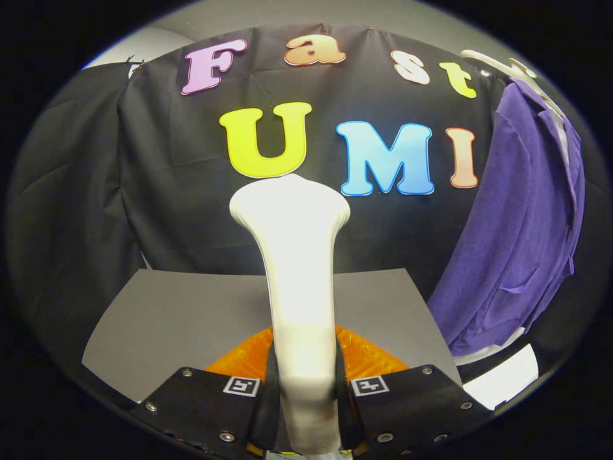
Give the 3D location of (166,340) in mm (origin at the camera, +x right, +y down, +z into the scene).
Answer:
(-187, 166, 194)

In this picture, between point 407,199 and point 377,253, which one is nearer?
point 407,199

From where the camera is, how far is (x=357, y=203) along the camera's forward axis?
0.727 metres

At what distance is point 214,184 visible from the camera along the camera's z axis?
0.647m

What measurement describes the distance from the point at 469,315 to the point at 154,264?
103.4 centimetres

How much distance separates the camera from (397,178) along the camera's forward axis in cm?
70.5

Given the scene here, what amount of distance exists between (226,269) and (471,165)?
1207mm

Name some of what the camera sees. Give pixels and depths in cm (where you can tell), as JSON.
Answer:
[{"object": "purple garment", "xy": [520, 243]}, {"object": "grey counter", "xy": [179, 319], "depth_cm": 23.1}, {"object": "garment steamer", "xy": [300, 268], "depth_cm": 11.6}, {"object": "white hanger", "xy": [512, 71]}]

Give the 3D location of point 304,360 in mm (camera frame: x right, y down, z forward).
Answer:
(-1, 78, 89)

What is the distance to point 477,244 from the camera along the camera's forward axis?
22.2 centimetres

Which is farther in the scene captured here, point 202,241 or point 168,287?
point 202,241

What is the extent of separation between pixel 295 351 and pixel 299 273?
5.1 cm

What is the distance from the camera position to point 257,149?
62.7 cm

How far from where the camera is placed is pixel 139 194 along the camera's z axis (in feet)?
1.971

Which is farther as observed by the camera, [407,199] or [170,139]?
[407,199]

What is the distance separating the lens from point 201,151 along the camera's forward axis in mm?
593

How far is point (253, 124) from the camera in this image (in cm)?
58.5

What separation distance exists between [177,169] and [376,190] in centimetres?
71.4
